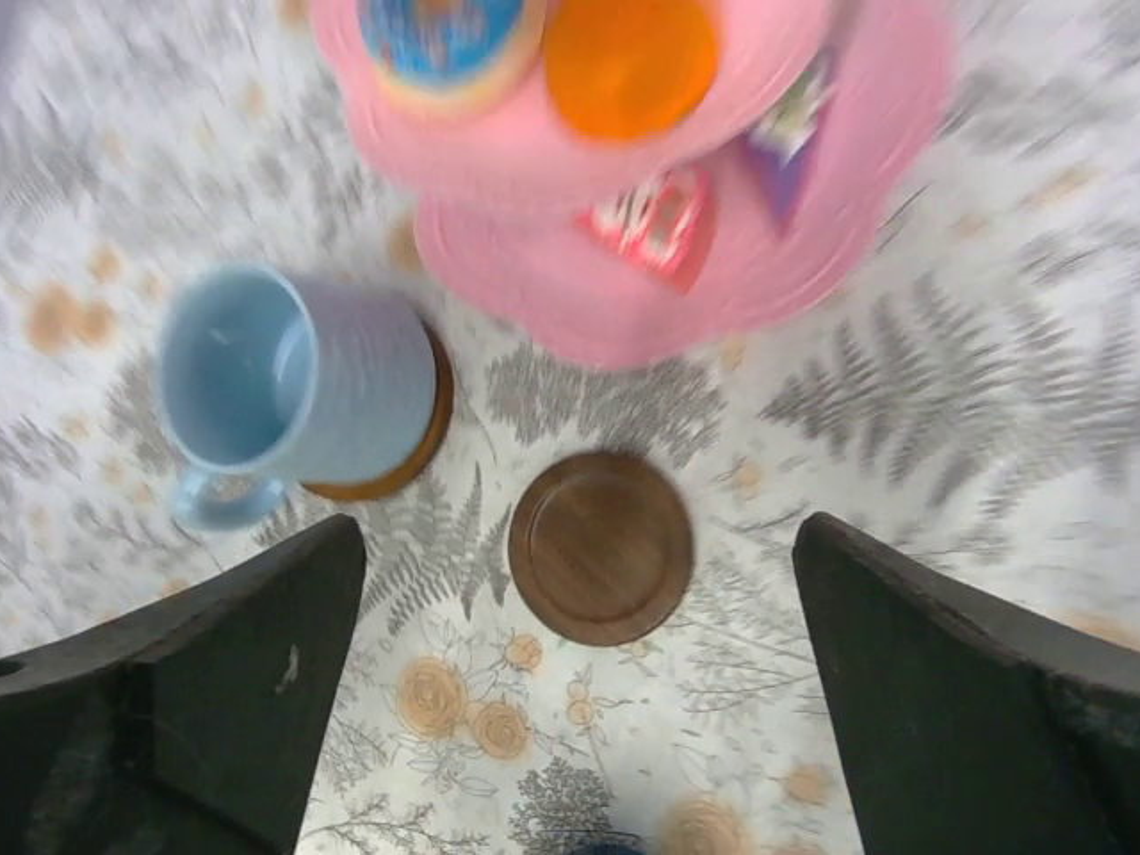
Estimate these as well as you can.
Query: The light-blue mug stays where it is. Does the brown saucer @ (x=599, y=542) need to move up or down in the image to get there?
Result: up
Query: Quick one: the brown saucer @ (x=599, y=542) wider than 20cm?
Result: No
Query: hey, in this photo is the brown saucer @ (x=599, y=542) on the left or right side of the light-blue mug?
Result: right
